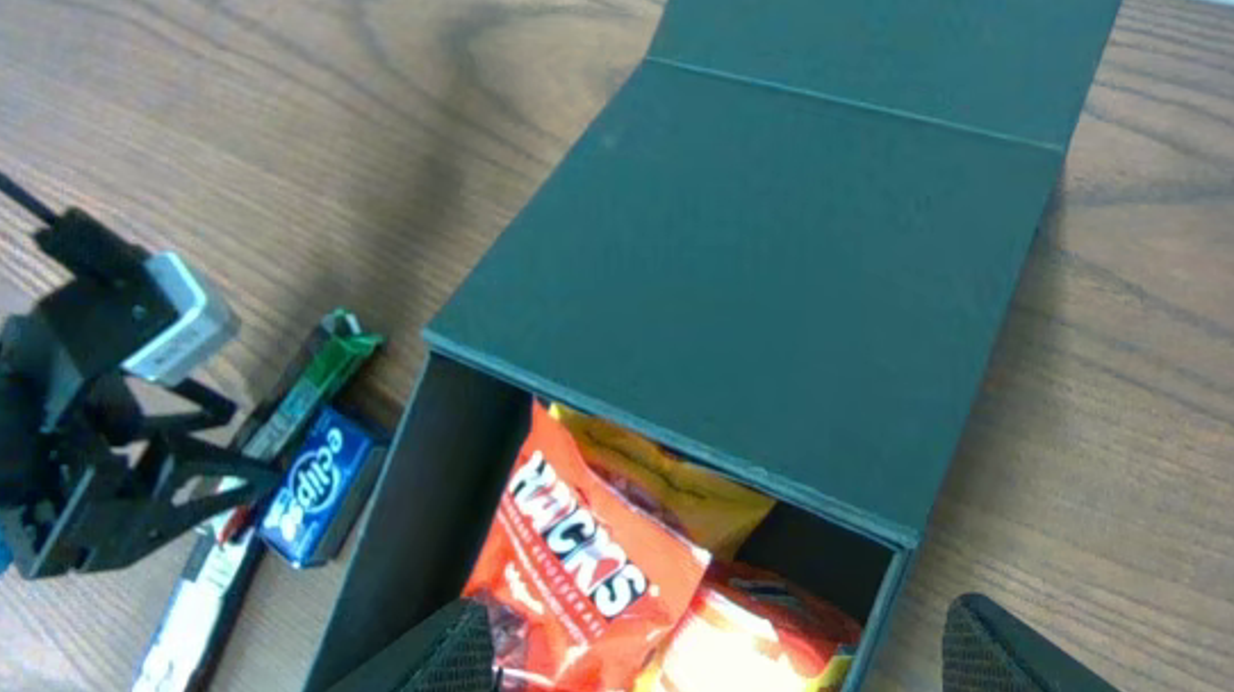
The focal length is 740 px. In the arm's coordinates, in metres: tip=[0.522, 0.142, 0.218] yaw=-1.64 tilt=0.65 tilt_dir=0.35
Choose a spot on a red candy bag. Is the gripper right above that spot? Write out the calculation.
Red candy bag: pixel (586, 577)
Spot straight below the gripper: (873, 548)
Gap right in the image ≈ -0.099 m
Gap up in the image ≈ -0.009 m
Image right, in the arm's axes = (cos(yaw), sin(yaw)) = (cos(-1.64), sin(-1.64)) = (-0.069, -0.998)
Image up, in the arm's axes = (-sin(yaw), cos(yaw)) = (0.998, -0.069)
Move = gap right × image right + gap up × image up = -0.099 × (-0.069, -0.998) + (-0.009) × (0.998, -0.069) = (-0.002, 0.099) m
Goal = tip + move = (0.522, 0.142) + (-0.002, 0.099) = (0.520, 0.241) m
Distance to move = √((-0.002)² + 0.099²) = 0.099 m
Lined up (within 0.02 m)? 0.099 ≥ 0.02, so no
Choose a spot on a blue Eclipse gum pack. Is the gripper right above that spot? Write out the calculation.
Blue Eclipse gum pack: pixel (317, 501)
Spot straight below the gripper: (873, 548)
Gap right in the image ≈ -0.270 m
Gap up in the image ≈ 0.017 m
Image right, in the arm's axes = (cos(yaw), sin(yaw)) = (cos(-1.64), sin(-1.64)) = (-0.069, -0.998)
Image up, in the arm's axes = (-sin(yaw), cos(yaw)) = (0.998, -0.069)
Move = gap right × image right + gap up × image up = -0.270 × (-0.069, -0.998) + 0.017 × (0.998, -0.069) = (0.036, 0.268) m
Goal = tip + move = (0.522, 0.142) + (0.036, 0.268) = (0.558, 0.410) m
Distance to move = √(0.036² + 0.268²) = 0.270 m
Lined up (within 0.02 m)? 0.270 ≥ 0.02, so no
